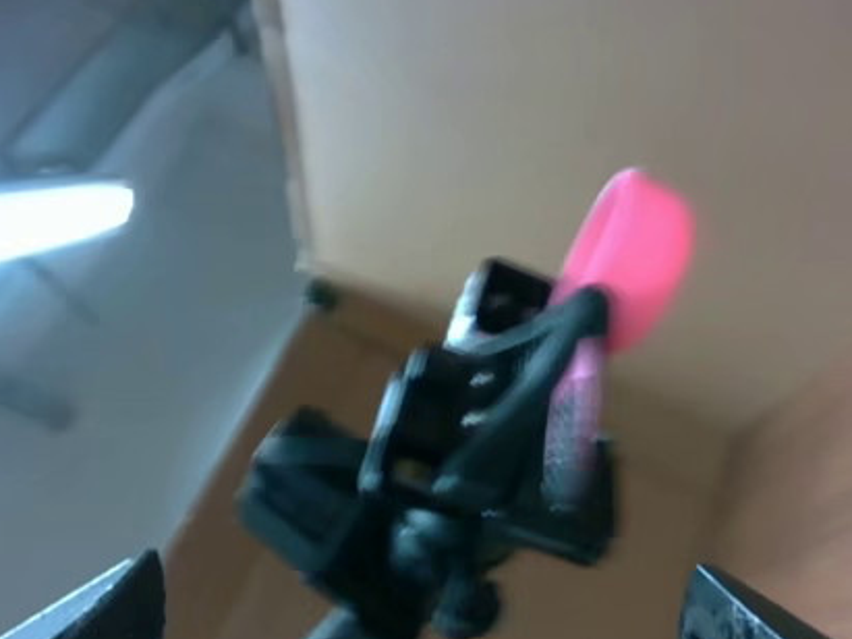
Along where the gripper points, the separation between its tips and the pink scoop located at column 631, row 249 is 15 cm.
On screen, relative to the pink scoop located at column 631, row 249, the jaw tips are lower.
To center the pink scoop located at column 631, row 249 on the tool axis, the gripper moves 7 cm to the right and 1 cm up.
